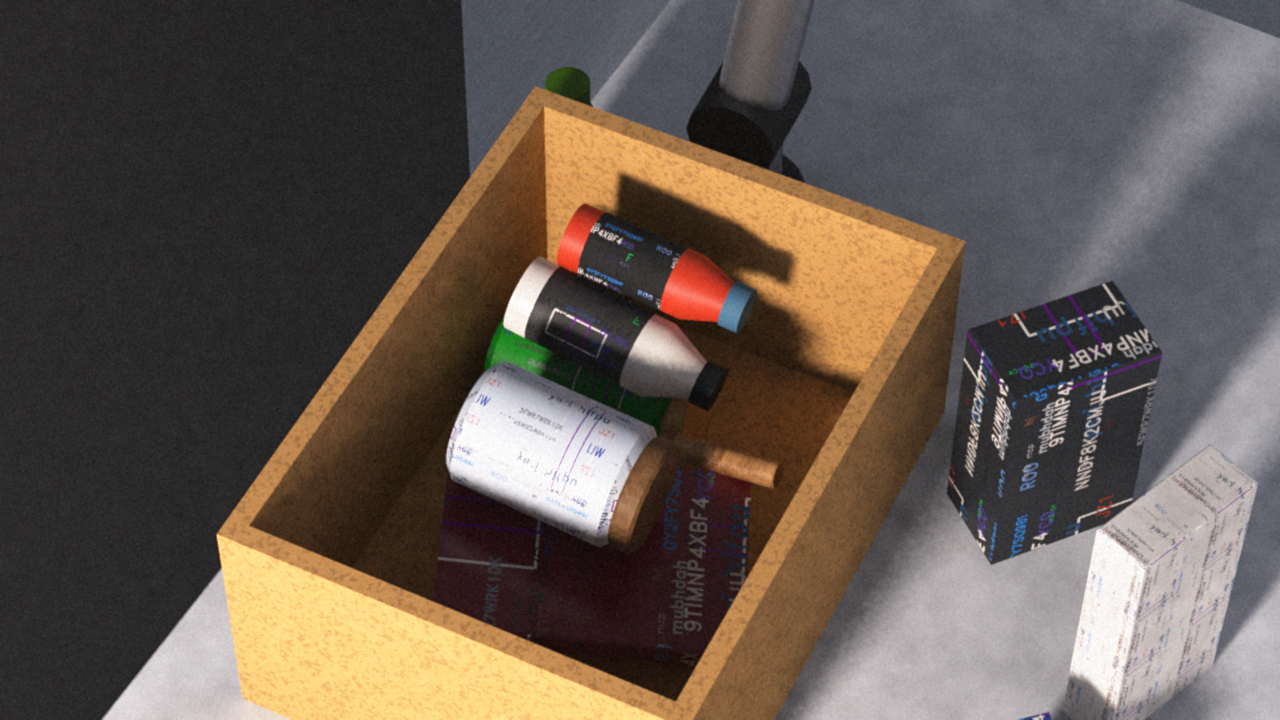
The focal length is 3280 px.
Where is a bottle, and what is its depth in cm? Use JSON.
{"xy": [610, 336], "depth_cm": 204.7}
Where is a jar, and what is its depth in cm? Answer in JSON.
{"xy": [562, 458], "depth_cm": 195.5}
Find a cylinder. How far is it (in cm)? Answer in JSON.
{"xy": [729, 461], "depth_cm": 204.2}
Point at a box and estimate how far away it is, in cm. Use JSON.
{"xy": [1051, 420], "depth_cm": 198.9}
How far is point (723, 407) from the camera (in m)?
2.163
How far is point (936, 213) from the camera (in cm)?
227.8
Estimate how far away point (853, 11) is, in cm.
240.4
